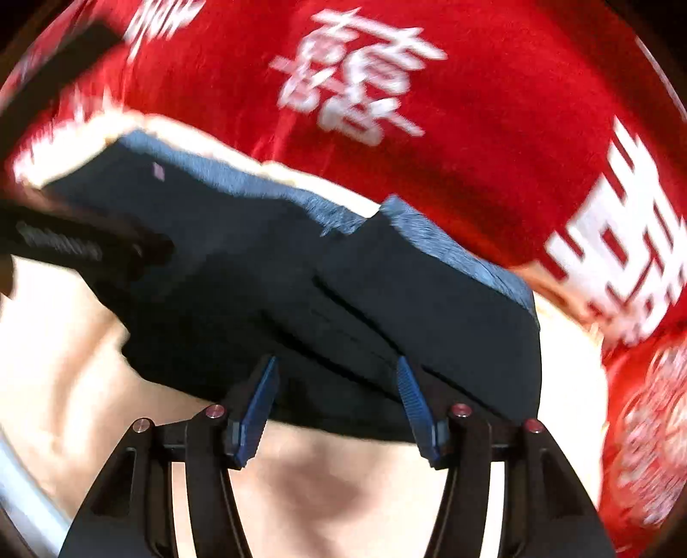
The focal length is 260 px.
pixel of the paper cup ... no paper cup visible
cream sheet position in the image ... <344, 494>
